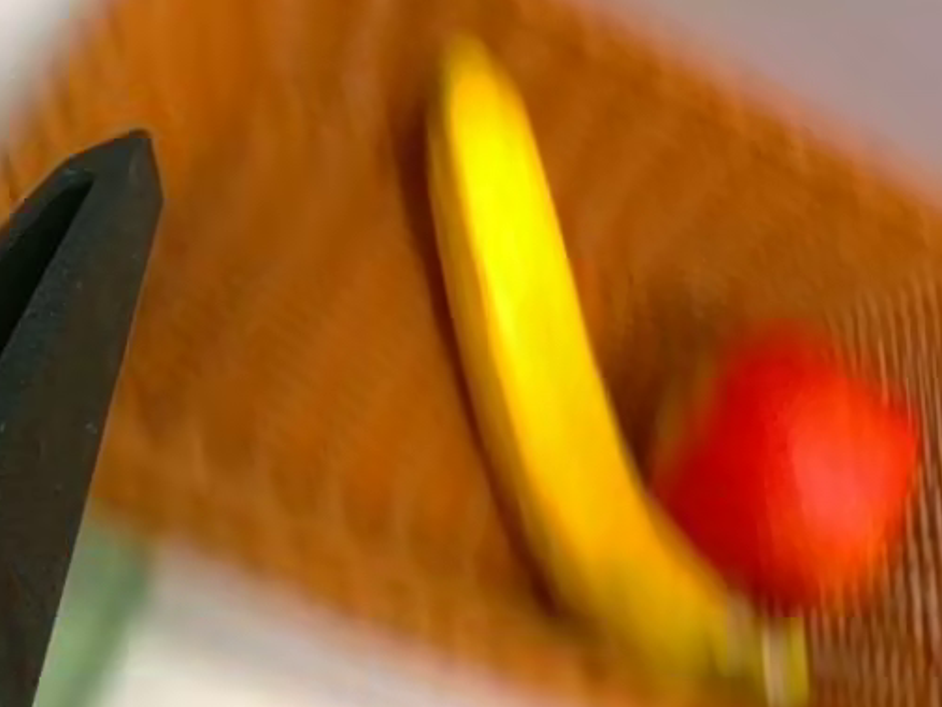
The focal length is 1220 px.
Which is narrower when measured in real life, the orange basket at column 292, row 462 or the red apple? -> the red apple
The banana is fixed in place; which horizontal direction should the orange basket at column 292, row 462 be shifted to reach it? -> right
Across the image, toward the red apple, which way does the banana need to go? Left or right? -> right
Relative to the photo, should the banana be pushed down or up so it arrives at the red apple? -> up
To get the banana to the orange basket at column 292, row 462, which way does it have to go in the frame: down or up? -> up
